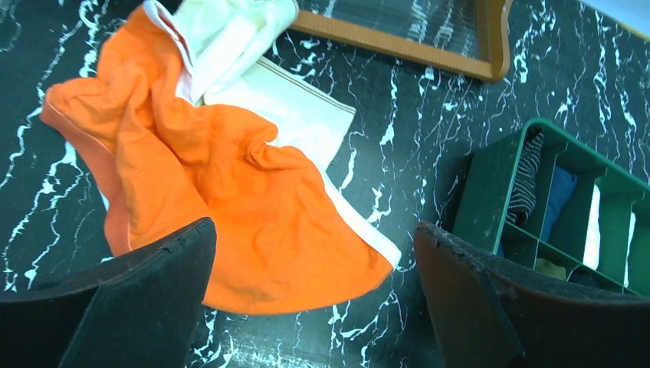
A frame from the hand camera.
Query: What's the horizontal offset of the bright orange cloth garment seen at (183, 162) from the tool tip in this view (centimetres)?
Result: I'd say 11.4 centimetres left.
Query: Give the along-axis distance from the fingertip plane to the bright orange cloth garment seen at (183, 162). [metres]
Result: Still 0.116 metres.
